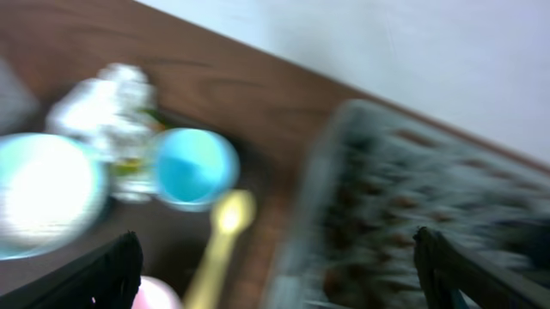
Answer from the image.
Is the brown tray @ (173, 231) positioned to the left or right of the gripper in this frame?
left
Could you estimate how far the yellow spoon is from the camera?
328 millimetres
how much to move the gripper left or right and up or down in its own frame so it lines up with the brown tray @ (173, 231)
113 millimetres left / 140 millimetres down
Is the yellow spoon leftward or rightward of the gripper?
left
